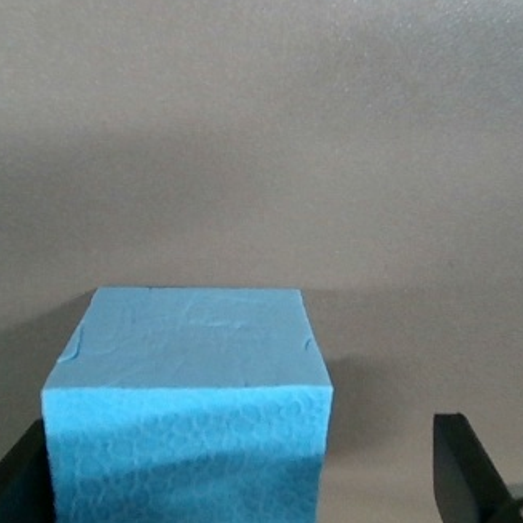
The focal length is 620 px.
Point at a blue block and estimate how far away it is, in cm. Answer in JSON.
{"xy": [187, 395], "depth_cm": 12.3}
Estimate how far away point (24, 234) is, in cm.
17.0
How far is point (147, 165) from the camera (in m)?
0.171
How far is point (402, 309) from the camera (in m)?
0.188
